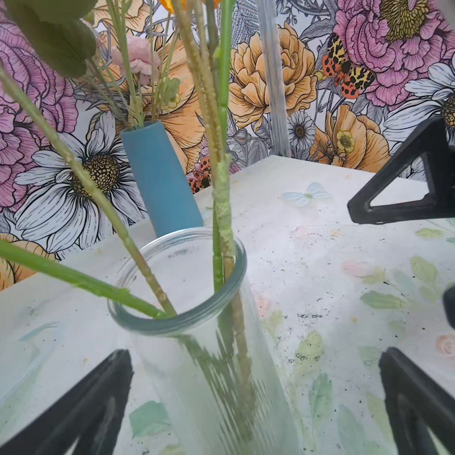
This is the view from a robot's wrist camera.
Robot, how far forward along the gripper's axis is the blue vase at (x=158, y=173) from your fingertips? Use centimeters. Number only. 37.4
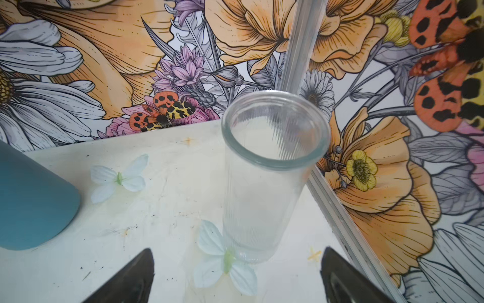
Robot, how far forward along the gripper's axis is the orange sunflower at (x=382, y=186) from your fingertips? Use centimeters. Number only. 14.8
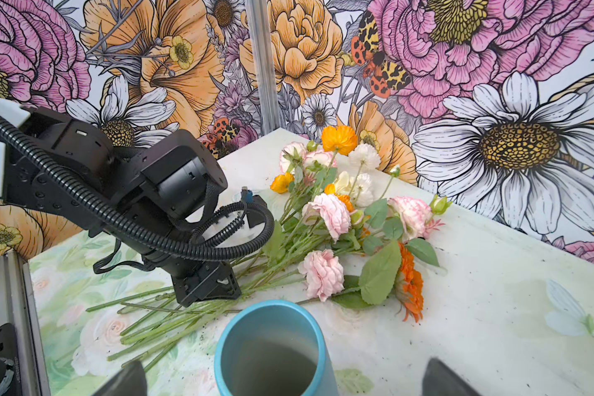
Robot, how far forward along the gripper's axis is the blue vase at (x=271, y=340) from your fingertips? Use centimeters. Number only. 9.5
